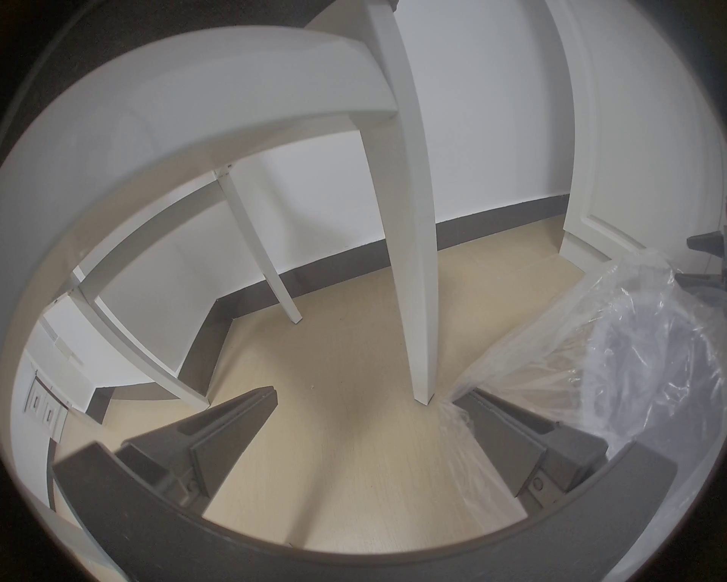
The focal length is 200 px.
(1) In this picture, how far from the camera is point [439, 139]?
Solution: about 40.4 centimeters
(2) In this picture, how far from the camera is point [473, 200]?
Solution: about 51.6 centimeters
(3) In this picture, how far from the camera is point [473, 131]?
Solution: about 39.4 centimeters
